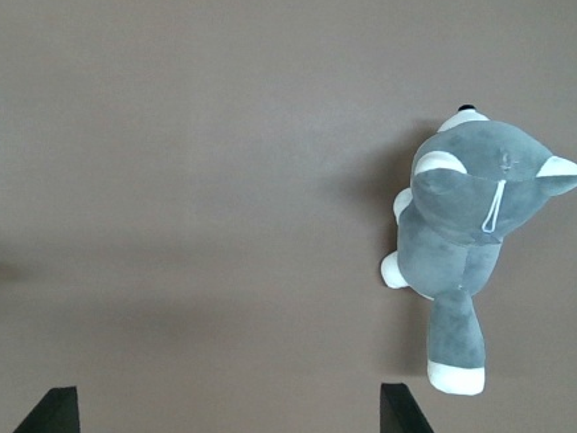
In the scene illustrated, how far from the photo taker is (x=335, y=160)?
1.906ft

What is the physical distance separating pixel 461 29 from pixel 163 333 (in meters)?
0.482

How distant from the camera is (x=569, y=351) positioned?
61.3 centimetres

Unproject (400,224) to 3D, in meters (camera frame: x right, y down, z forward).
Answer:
(0.118, 0.008, 0.550)

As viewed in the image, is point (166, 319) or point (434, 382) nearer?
point (434, 382)

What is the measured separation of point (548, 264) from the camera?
1.984 ft

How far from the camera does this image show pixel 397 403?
13.7cm

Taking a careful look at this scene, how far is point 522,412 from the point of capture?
61.4 cm

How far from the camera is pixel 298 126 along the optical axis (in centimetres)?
57.6

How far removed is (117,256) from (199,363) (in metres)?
0.155

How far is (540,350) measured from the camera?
2.004ft

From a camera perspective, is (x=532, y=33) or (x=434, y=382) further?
(x=532, y=33)

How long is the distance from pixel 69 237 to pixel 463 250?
420 mm

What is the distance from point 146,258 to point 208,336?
11.4cm

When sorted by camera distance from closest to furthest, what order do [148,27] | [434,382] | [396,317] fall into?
[434,382] < [148,27] < [396,317]

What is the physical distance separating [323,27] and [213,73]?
0.437 ft

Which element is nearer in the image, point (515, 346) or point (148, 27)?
point (148, 27)

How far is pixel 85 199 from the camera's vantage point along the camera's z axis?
0.566m

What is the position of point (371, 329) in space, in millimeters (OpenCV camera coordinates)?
(94, 129, 596)

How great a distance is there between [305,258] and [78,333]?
27.2 centimetres

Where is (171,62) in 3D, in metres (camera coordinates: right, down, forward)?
(-0.131, -0.171, 0.562)

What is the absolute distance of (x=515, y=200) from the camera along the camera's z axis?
43.8 cm

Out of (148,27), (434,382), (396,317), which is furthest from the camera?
(396,317)
